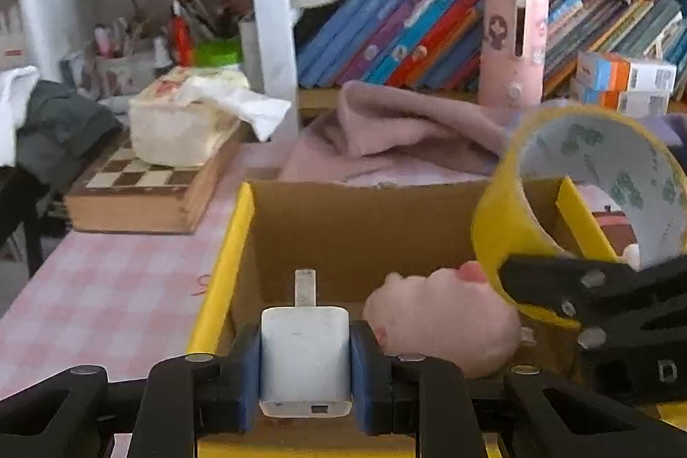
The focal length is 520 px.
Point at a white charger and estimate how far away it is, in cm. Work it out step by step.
Location: (306, 339)
Opposite edges: (260, 344), (348, 344)
Size in the image = 348 - 260 = 88 px
True size ≈ 2.2 cm
Distance = focal length * true size / size in the image = 520 * 2.2 / 88 = 13.0 cm
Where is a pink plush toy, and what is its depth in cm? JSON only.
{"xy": [450, 314], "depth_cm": 30.9}
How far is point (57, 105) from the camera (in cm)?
64.6
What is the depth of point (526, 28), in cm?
55.0
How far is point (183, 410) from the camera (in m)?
0.08
